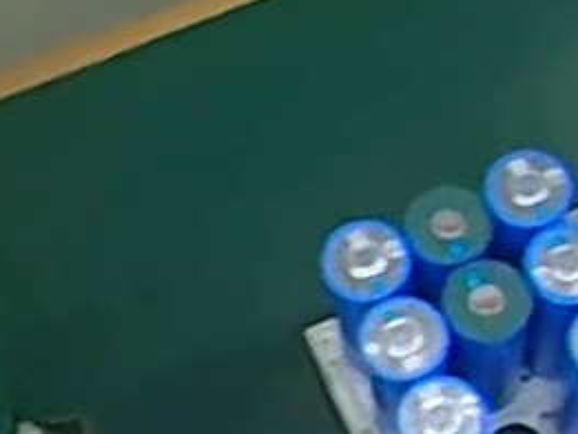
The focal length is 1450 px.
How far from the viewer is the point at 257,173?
101.6 cm

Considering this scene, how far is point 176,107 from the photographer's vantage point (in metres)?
1.008

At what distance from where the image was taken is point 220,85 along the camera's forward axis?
1013mm

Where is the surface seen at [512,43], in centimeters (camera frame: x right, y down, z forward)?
(15.1, -11.8, 96.9)

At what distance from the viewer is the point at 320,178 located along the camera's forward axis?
101.2 cm

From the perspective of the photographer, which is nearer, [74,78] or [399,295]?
[399,295]

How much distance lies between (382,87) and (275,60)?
76 millimetres

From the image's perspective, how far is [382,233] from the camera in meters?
0.674

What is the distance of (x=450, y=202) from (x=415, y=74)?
1.032ft

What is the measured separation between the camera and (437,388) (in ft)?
2.104

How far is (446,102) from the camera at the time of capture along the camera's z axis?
0.999 metres

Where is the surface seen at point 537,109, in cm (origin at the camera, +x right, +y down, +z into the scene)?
(17.0, -7.4, 98.0)

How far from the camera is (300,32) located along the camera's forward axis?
100.7 cm

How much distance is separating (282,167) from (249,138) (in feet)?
0.101

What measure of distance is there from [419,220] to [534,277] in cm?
6.8

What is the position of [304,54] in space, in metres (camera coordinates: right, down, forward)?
(0.011, -0.113, 1.011)

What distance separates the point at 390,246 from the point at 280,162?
0.350 m

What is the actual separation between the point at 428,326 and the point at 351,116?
0.376 m

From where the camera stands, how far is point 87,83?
0.994m

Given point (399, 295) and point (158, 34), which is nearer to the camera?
point (399, 295)
